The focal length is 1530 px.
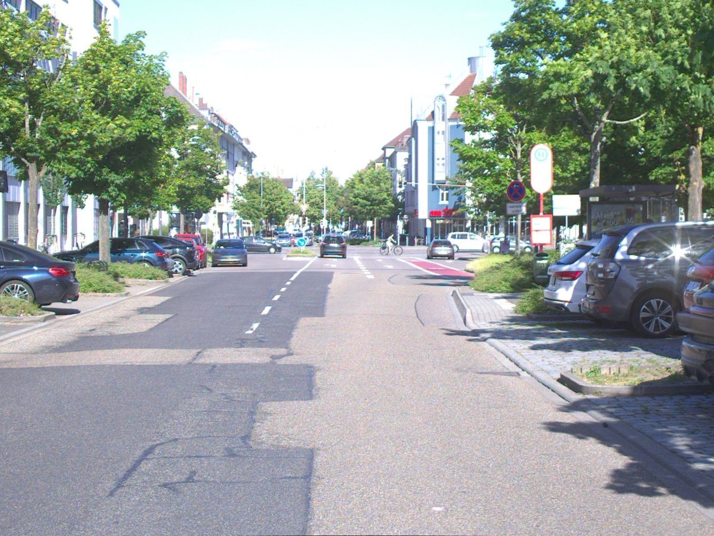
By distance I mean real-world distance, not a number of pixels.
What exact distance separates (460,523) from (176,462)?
2.57 m

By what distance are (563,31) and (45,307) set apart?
54.3ft

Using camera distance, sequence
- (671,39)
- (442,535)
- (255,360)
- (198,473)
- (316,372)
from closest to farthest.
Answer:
(442,535) → (198,473) → (316,372) → (255,360) → (671,39)

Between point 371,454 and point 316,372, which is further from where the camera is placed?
point 316,372

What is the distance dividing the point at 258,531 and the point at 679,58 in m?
20.6

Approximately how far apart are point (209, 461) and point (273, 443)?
3.50ft

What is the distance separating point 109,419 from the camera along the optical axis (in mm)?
12149

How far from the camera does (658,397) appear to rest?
1406cm

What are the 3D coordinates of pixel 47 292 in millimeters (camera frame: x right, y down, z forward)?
(-5756, 458, 28431)

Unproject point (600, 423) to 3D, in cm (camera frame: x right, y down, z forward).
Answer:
(202, 128, 1267)

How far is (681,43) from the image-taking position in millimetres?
27124

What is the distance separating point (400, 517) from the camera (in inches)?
323

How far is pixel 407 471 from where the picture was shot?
977cm

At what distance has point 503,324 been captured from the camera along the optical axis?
24845 millimetres

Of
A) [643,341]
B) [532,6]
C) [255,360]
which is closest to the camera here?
[255,360]

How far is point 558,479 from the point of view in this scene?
9.67 m

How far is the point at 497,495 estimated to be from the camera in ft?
29.5

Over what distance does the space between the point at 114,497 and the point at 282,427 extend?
3.29 m

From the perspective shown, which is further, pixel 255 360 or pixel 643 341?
pixel 643 341

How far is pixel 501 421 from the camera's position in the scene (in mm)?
12465

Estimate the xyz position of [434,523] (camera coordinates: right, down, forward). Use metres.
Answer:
(0.41, 1.34, 8.11)

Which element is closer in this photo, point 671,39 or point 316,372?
point 316,372

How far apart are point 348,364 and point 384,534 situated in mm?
9439
